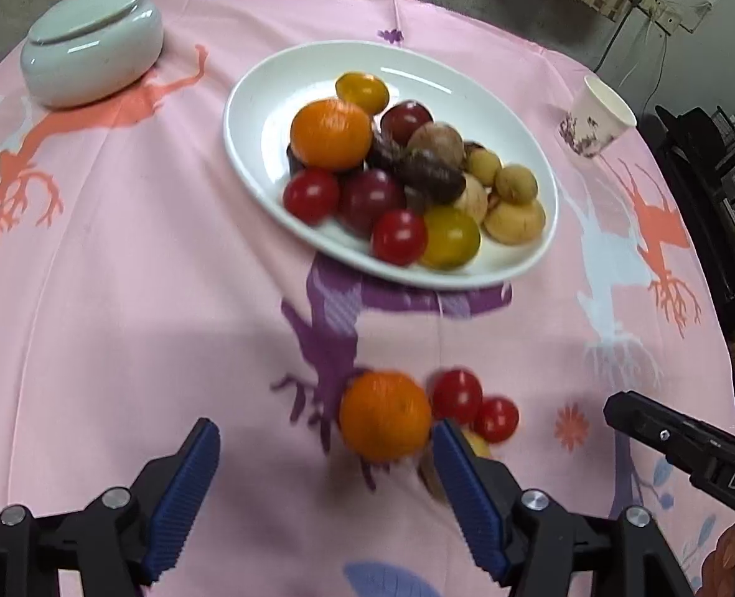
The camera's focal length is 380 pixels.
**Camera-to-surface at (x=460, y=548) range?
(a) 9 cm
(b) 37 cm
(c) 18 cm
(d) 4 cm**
c

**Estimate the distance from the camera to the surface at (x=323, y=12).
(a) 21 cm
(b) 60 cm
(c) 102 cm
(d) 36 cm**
d

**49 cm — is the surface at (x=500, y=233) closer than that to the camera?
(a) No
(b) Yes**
b

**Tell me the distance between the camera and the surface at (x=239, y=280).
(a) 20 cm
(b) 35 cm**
a

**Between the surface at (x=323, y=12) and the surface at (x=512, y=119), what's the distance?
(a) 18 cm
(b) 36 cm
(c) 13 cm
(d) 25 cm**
d

